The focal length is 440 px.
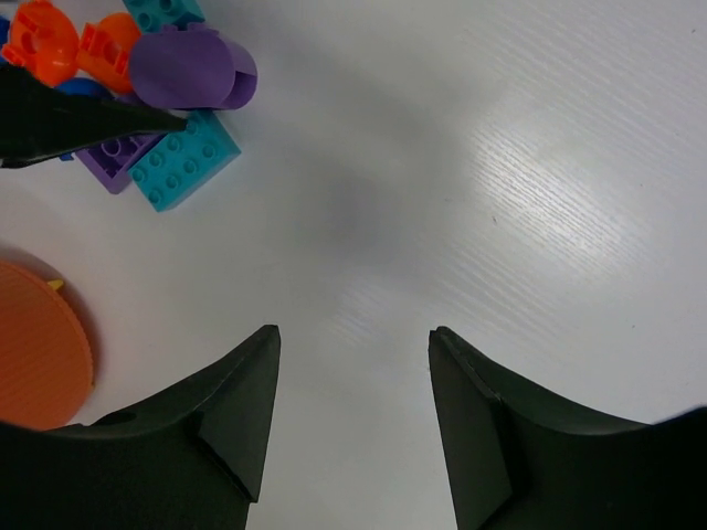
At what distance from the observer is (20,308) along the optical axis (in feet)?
0.904

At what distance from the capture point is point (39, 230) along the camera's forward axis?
313 mm

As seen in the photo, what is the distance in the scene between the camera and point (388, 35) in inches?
9.42

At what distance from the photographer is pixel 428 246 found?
0.270 meters

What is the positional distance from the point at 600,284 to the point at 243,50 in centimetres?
25.1

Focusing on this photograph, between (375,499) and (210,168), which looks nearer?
(210,168)

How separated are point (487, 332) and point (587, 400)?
8.0cm

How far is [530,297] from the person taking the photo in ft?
0.883

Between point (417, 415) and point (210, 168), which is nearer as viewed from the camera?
point (210, 168)

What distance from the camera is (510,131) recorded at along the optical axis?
0.244 metres

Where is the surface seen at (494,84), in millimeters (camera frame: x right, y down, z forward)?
(73, -103, 238)

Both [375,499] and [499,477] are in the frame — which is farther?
[375,499]

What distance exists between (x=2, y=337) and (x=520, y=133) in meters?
0.326

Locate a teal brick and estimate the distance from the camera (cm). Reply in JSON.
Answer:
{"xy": [183, 160], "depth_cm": 25.8}

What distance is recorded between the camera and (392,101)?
0.817ft

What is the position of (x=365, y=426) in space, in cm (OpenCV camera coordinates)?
(0.3, 11.4, 31.7)

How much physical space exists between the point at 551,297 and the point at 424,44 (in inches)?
6.54

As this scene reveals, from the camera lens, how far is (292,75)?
254mm
